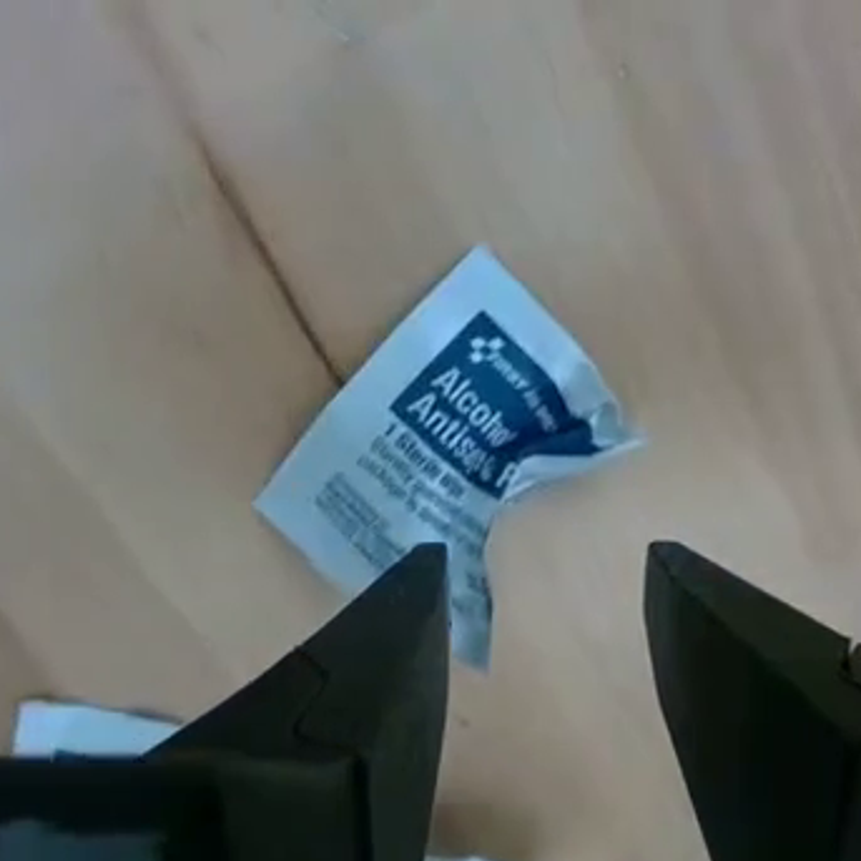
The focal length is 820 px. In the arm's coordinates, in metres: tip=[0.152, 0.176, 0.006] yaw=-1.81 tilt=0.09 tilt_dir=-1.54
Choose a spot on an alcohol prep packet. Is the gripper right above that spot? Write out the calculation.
Alcohol prep packet: at (448, 445)
Spot straight below the gripper: (549, 528)
Error right in the picture ≈ -0.016 m
Error up in the picture ≈ 0.015 m
Picture right, in the arm's axes = (cos(yaw), sin(yaw)) = (cos(-1.81), sin(-1.81)) = (-0.237, -0.972)
Picture up, in the arm's axes = (-sin(yaw), cos(yaw)) = (0.972, -0.237)
Move = error right × picture right + error up × picture up = -0.016 × (-0.237, -0.972) + 0.015 × (0.972, -0.237) = (0.018, 0.012) m
Target = tip + move = (0.152, 0.176) + (0.018, 0.012) = (0.170, 0.188) m
Length of the move = √(0.018² + 0.012²) = 0.022 m
Lined up (within 0.02 m)? 0.022 ≥ 0.02, so no
